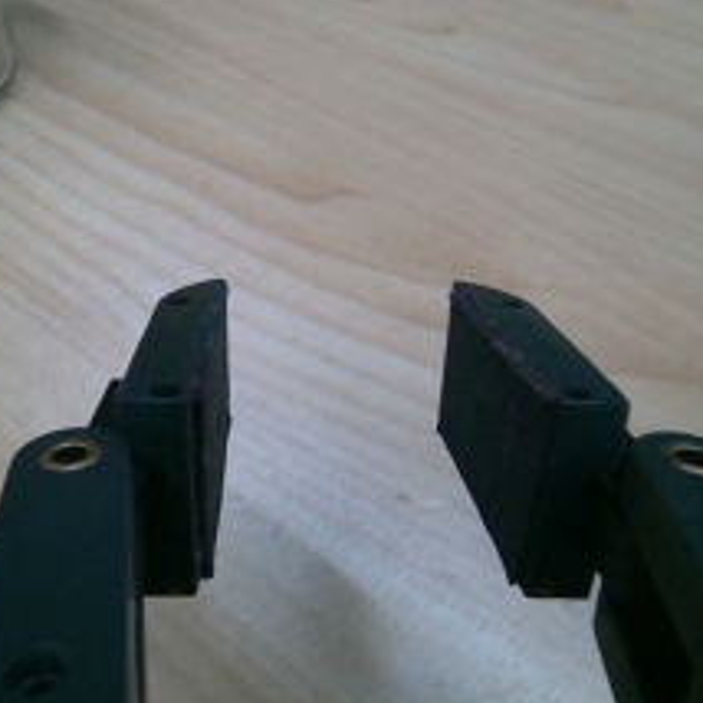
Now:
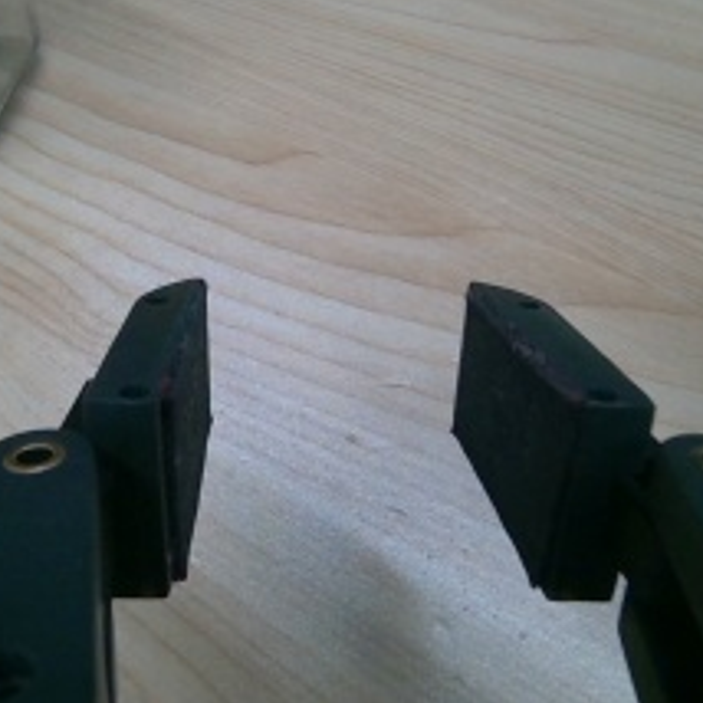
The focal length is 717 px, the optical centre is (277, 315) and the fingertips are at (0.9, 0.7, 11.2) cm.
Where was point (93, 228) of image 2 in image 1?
[139, 254]
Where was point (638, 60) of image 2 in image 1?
[680, 126]
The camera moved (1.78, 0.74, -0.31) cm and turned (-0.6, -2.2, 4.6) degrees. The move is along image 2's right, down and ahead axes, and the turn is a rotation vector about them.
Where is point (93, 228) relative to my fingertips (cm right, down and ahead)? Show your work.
Same point in image 1: (139, 254)
Lens distortion: small
With the camera's turn undone = (139, 254) rotated by (0.6, 2.2, -4.6) degrees = (163, 257)
Shift in x = 163 - 93 = 70 px
Pixels from centre = 163 - 277 = -114 px
Depth = (focal length × move right - pixels from centre × move ahead) / shift = (717 × 1.78 - (-114) × (-0.31)) / 70 = (1276.26 - 35.34) / 70 = 1240.92 / 70 = 17.7 cm
Right of the camera = (x - centre x) × depth / focal length = (93 - 277) × 17.7 / 717 = -4.5 cm
Down from the camera = (y - centre y) × depth / focal length = (228 - 315) × 17.7 / 717 = -2.1 cm
Offset = (right, down, depth) - fingertips = (-4.5, -2.1, 17.7) - (0.9, 0.7, 11.2) = (-5.4, -2.8, 6.5) cm
Between the fingers? no
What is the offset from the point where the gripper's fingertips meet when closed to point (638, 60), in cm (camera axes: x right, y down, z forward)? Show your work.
Same point in image 1: (680, 126)
Lens distortion: small
With the camera's turn undone = (680, 126) rotated by (0.6, 2.2, -4.6) degrees = (701, 80)
Shift in x = 701 - 638 = 63 px
Pixels from centre = 701 - 277 = 424 px
Depth = (focal length × move right - pixels from centre × move ahead) / shift = (717 × 1.78 - 424 × (-0.31)) / 63 = (1276.26 - (-131.44)) / 63 = 1407.7 / 63 = 22.3 cm
Right of the camera = (x - centre x) × depth / focal length = (638 - 277) × 22.3 / 717 = 11.2 cm
Down from the camera = (y - centre y) × depth / focal length = (60 - 315) × 22.3 / 717 = -7.9 cm
Offset = (right, down, depth) - fingertips = (11.2, -7.9, 22.3) - (0.9, 0.7, 11.2) = (10.3, -8.6, 11.1) cm
Between the fingers? no
